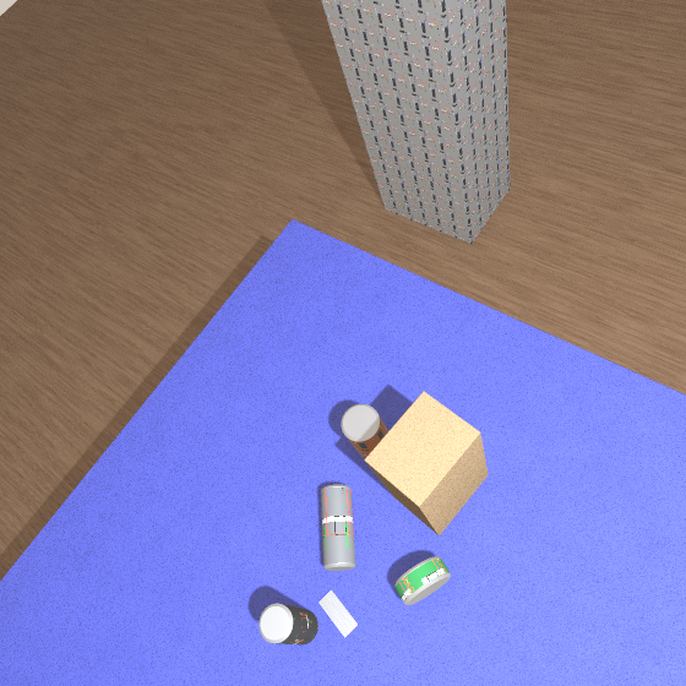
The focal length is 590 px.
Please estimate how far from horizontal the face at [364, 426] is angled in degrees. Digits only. 0
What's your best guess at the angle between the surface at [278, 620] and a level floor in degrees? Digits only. 0
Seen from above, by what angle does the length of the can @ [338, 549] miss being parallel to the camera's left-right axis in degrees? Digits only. 87
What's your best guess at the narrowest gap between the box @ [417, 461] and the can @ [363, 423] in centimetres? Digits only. 5.6
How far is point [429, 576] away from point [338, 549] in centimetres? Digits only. 15.9
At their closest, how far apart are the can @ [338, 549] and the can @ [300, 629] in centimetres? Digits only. 6.9
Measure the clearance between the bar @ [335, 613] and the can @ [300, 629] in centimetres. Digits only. 1.6
